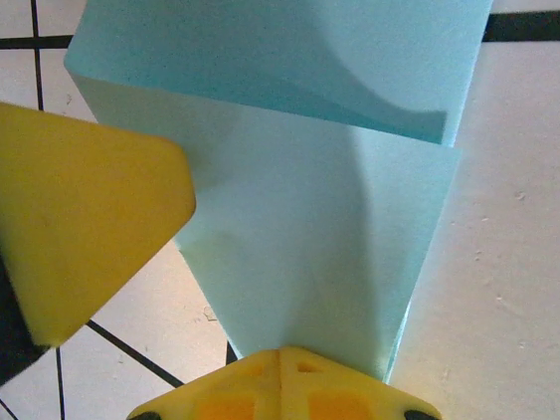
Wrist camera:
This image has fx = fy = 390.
Operator: the camera and pixel (160, 65) more than 6 inches apart? Reply YES or NO.
Robot: NO
Operator: What distance separates pixel (114, 23) from pixel (3, 30) (inches)? Roughly is fine. Digits only.
Robot: 3
Operator: If I drew a straight line from pixel (128, 177) to pixel (483, 402), how long would it be (inches)? Roughly is fine. Digits only.
Robot: 3
Operator: For my depth test, please say which of pixel (483, 402) and pixel (3, 30) is the farther object.
Robot: pixel (3, 30)
Operator: Checking: how far is pixel (160, 65) from pixel (481, 119) (inches)? Roughly is fine. Digits only.
Robot: 3
Operator: I'd like the distance from the camera to pixel (395, 88). I need it in inches. Roughly is fine. Digits only.
Robot: 3
Operator: i need the depth for pixel (114, 23)
I need it in inches. Roughly is fine. Digits only.
Robot: 4
